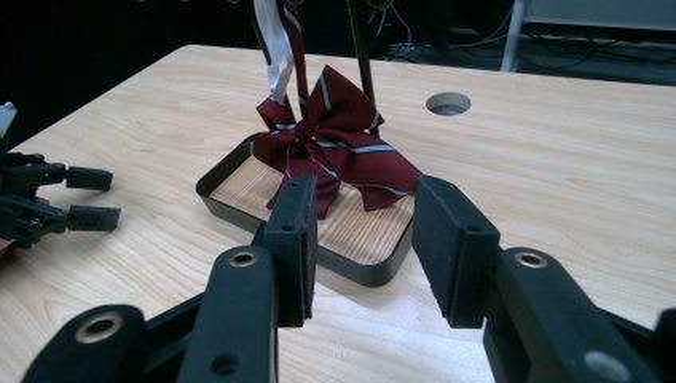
> Where in the image do you see the small black tray, and how far from the camera (in meters)?
x=239, y=211, 0.287 meters
> What's the camera's distance to the wooden table located at x=558, y=160, in meters?
Roughly 0.309 meters
